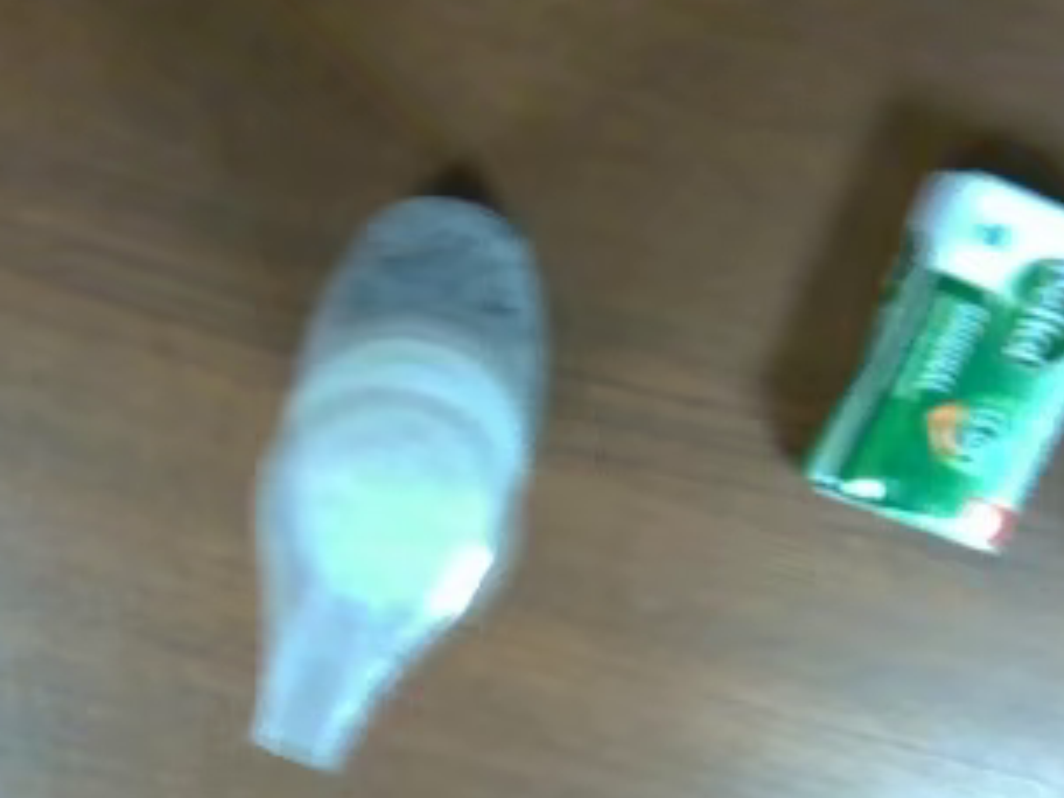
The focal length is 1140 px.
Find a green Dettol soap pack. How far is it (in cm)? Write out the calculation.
Location: (1020, 278)
Edges: (913, 522), (1051, 201)
Apparent span = √((1051 − 913)² + (522 − 201)²) = 349 px
Real span ≈ 8.6 cm
Depth = focal length × real span ÷ apparent span = 1140 × 8.6 ÷ 349 = 28.1 cm
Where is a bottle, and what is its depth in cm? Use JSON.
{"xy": [397, 460], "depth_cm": 16.2}
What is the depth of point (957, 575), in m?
0.338
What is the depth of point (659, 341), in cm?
31.6
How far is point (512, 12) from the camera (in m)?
0.290
